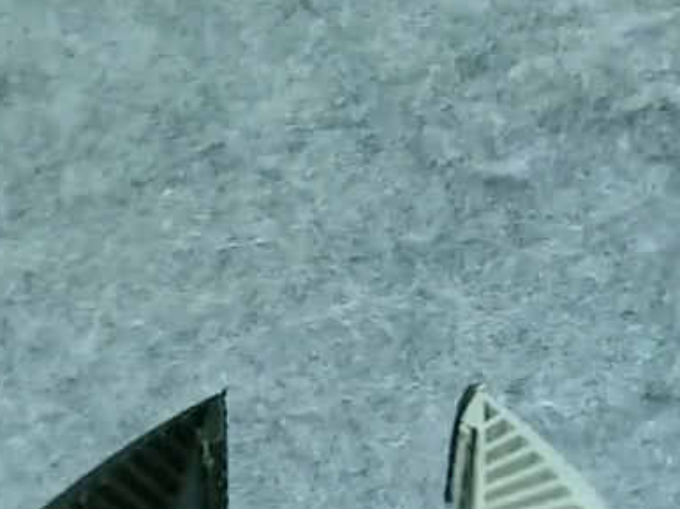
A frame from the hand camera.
A string stretched from the point at (x=370, y=189) to the point at (x=656, y=88) would measure 7.2 centimetres.
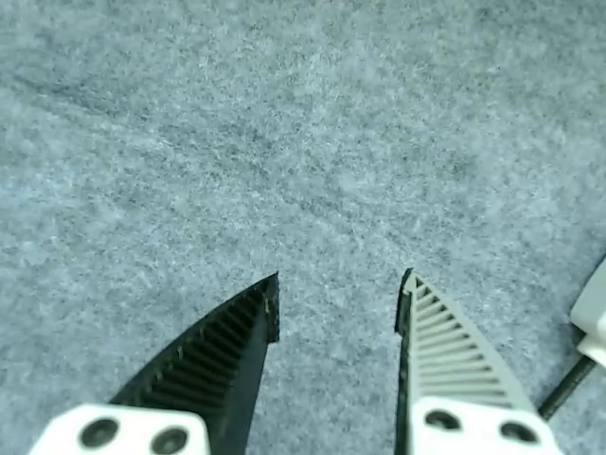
A string stretched from the point at (x=223, y=239) to the point at (x=118, y=222) would measure 3.6 centimetres.
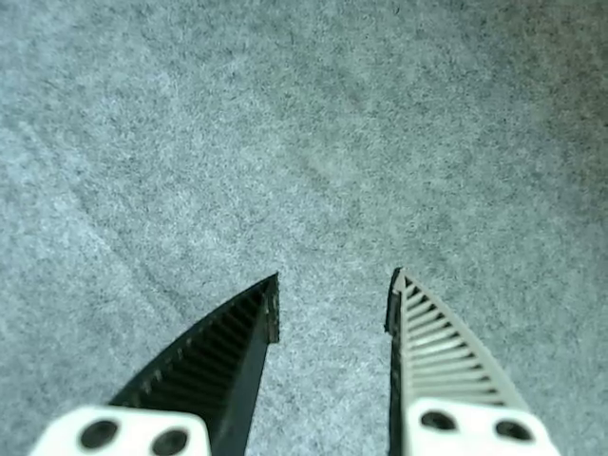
A string stretched from the point at (x=457, y=169) to the point at (x=577, y=352) would measure 11.6 centimetres.
